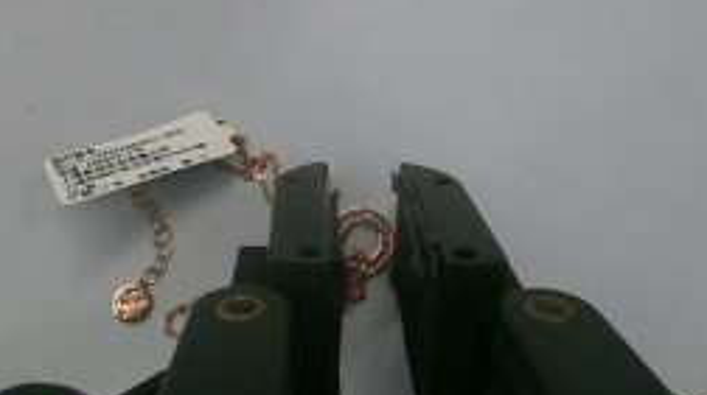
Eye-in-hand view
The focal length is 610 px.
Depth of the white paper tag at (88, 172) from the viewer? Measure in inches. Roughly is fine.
4 in

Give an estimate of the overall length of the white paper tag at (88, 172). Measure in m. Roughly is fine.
0.03 m

